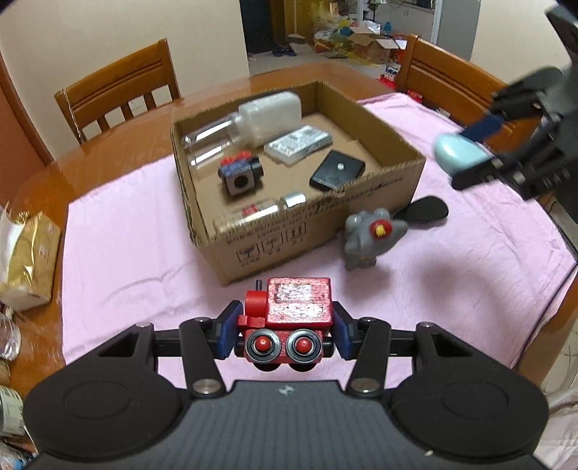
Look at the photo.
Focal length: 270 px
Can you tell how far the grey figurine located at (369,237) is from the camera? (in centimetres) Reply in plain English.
The distance between the lens and the grey figurine located at (369,237) is 21.6cm.
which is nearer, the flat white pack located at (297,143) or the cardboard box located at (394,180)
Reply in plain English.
In the comparison between the flat white pack located at (297,143) and the cardboard box located at (394,180), the closer to the camera is the cardboard box.
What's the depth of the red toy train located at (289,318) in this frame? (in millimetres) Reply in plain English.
The z-distance from the camera to the red toy train located at (289,318) is 130mm.
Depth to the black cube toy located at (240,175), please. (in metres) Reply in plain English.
The camera sees the black cube toy located at (240,175) at a depth of 0.296m.
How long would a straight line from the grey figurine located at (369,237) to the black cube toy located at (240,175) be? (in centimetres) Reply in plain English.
Measured point to point, the grey figurine located at (369,237) and the black cube toy located at (240,175) are 16.2cm apart.
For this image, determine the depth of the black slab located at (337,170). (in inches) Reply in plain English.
In camera coordinates, the black slab located at (337,170) has a depth of 12.7in.
